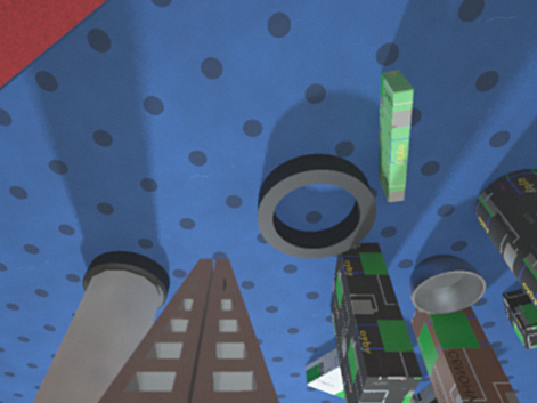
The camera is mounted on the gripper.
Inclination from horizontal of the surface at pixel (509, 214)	90 degrees
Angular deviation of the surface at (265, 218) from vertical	90 degrees
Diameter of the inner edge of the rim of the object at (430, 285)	7 centimetres
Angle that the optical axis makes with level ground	51 degrees
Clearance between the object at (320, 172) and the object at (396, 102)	1 centimetre
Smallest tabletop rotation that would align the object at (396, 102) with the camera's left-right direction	80 degrees
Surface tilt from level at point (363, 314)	90 degrees
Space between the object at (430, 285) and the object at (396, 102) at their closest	11 centimetres
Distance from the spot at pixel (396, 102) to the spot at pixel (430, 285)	25 centimetres
